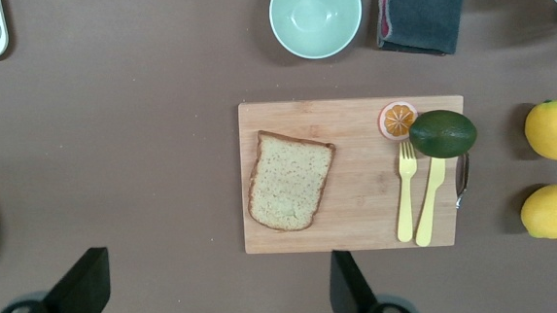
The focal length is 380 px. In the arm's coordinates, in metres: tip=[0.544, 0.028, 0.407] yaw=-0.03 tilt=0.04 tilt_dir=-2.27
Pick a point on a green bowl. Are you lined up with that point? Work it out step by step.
Green bowl: pixel (316, 11)
Spot straight below the gripper: (245, 122)
Offset right in the picture: about 0.102 m
Offset up in the picture: about 0.157 m
Picture right, in the arm's axes = (cos(yaw), sin(yaw)) = (cos(-0.03), sin(-0.03)) = (1.000, -0.030)
Picture up, in the arm's axes = (-sin(yaw), cos(yaw)) = (0.030, 1.000)
Move = offset right * picture right + offset up * picture up = 0.102 * (1.000, -0.030) + 0.157 * (0.030, 1.000) = (0.107, 0.154) m
New position = tip + move = (0.544, 0.028) + (0.107, 0.154) = (0.651, 0.182) m
Distance to move = sqrt(0.107^2 + 0.154^2) = 0.188 m
Lined up (within 0.02 m)? 0.188 >= 0.02, so no
